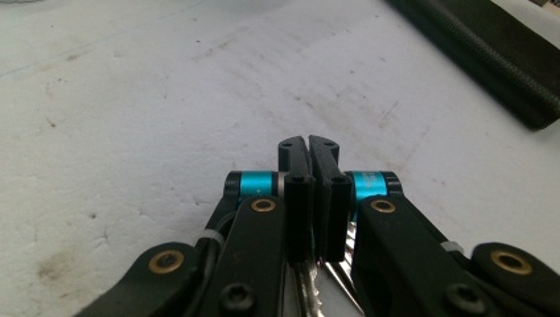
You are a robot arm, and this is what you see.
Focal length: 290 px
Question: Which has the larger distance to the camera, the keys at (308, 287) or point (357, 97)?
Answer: Point (357, 97)

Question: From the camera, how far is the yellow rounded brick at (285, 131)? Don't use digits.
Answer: Not in frame

